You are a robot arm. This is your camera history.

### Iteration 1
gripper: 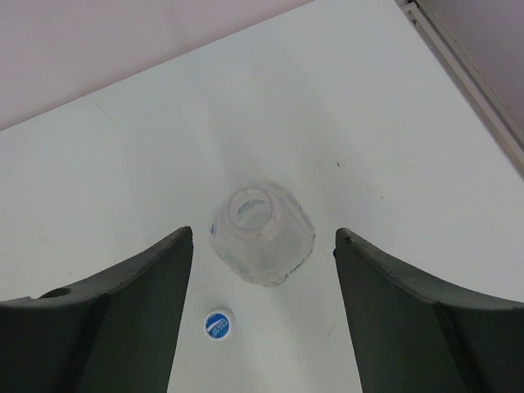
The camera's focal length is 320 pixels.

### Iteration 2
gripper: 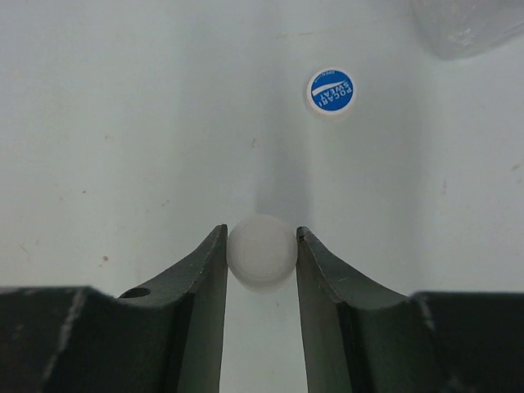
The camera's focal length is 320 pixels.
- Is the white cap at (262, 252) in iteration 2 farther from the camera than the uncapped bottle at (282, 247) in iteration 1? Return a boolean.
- false
